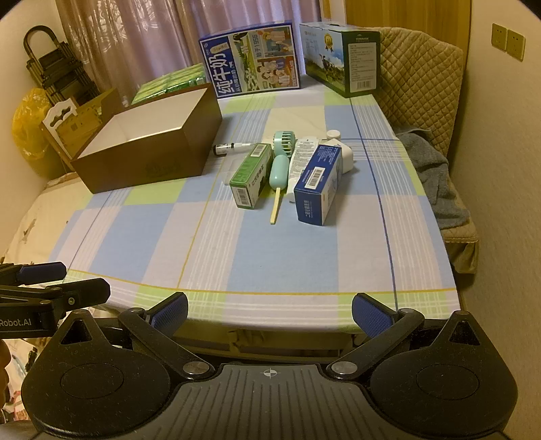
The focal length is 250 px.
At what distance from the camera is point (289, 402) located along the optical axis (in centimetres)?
4.6

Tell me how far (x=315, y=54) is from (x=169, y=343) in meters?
0.86

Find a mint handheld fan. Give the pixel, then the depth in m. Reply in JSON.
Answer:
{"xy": [281, 166], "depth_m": 0.433}

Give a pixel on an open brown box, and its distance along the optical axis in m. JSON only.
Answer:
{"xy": [152, 159], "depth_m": 0.471}

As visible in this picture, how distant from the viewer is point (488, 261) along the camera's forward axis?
2.269 ft

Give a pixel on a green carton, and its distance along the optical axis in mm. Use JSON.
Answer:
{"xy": [250, 176], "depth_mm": 392}

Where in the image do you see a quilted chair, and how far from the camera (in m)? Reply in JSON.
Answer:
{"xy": [423, 74], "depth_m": 0.649}

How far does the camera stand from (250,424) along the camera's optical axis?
0.129ft

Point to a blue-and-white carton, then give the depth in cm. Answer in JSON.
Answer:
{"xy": [318, 190], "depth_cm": 33.2}

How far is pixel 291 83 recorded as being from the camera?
69.5 centimetres

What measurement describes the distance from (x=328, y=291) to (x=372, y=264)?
73 mm

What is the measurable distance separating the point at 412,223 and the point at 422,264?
7.5 centimetres

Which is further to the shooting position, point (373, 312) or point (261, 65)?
point (261, 65)

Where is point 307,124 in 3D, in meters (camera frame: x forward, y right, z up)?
(0.566, 0.088, 0.262)

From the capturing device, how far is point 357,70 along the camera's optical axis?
56.6cm

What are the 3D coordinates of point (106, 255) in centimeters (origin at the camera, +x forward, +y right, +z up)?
(41.1, -31.7, -4.1)

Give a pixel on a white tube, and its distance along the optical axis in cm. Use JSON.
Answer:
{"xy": [299, 159], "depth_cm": 43.9}

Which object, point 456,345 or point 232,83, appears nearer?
point 456,345

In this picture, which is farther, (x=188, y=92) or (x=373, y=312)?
(x=188, y=92)

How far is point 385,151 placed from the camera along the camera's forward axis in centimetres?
47.0

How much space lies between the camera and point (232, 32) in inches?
21.99

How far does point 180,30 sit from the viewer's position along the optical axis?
121.2 cm

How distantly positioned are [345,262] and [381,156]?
0.860 feet
